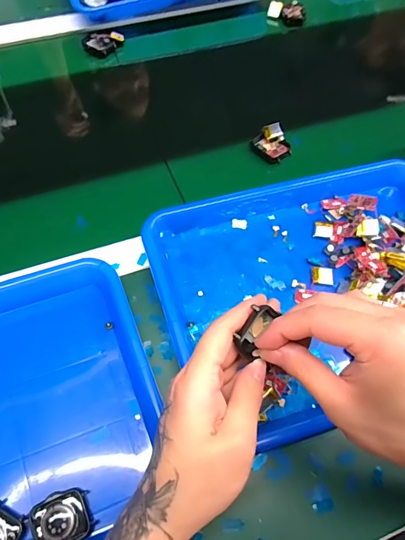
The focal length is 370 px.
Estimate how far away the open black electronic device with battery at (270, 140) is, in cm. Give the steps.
Endpoints: (263, 126), (280, 162)
Actual size ≈ 5.0 cm
Size in the image = sqrt((280 - 263)^2 + (162 - 126)^2) = 40 px
Distance from the camera = focal length * actual size / size in the image = 370 * 5.0 / 40 = 46.2 cm
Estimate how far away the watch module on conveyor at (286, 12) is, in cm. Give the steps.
Endpoints: (266, 14), (305, 14)
Actual size ≈ 6.5 cm
Size in the image = 305 - 266 = 39 px
Distance from the camera = focal length * actual size / size in the image = 370 * 6.5 / 39 = 61.7 cm
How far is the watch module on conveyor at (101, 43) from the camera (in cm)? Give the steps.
Endpoints: (81, 43), (125, 41)
Actual size ≈ 6.4 cm
Size in the image = sqrt((125 - 81)^2 + (43 - 41)^2) = 44 px
Distance from the camera = focal length * actual size / size in the image = 370 * 6.4 / 44 = 53.8 cm
